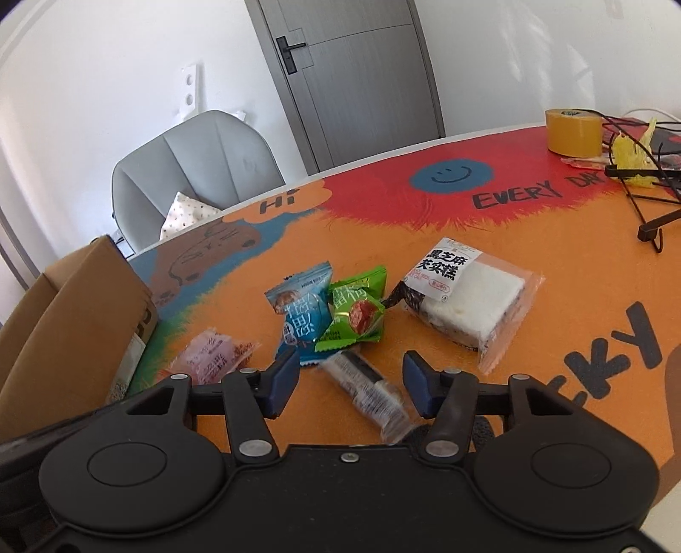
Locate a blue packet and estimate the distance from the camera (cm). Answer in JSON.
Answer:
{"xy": [302, 314], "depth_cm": 18.0}

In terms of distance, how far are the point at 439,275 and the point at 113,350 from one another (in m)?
0.24

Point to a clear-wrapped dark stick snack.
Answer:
[365, 387]

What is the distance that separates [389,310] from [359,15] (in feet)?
5.86

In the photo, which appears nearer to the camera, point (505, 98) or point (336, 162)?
point (505, 98)

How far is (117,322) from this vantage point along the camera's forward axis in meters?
0.20

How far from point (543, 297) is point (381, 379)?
11.7 centimetres

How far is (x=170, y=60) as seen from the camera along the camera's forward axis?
1234mm

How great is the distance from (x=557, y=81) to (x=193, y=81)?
65.81 inches

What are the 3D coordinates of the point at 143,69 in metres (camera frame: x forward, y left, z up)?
(1.219, 1.179, 1.200)

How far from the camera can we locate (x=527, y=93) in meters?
0.81

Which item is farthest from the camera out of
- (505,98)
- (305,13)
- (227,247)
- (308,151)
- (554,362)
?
(308,151)

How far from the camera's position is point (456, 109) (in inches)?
56.22

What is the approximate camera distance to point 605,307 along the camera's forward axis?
5.85 inches

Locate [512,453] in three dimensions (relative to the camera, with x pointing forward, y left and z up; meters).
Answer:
(0.051, -0.032, -0.034)

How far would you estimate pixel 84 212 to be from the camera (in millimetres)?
1653

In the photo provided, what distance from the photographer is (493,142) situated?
14.87 inches

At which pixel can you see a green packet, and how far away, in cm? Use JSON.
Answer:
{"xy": [355, 314], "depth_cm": 17.4}

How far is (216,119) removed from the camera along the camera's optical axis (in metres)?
0.76

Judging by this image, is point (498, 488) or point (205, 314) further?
point (205, 314)
